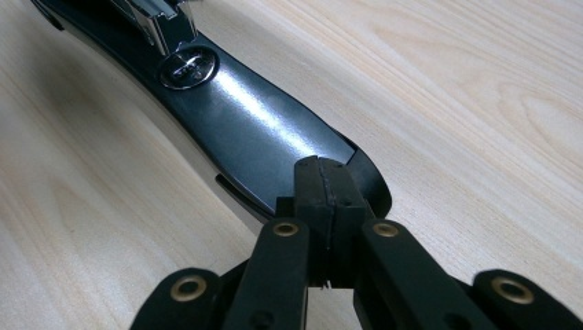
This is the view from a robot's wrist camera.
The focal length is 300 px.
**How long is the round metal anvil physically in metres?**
0.027 m

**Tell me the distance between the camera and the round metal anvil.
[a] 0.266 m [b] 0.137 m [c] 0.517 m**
b

